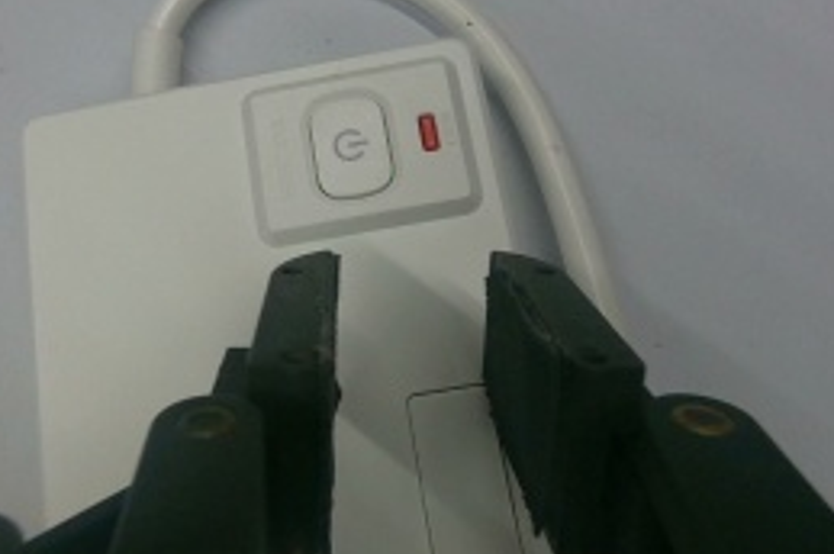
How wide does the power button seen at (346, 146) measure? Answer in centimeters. 1.3 cm.
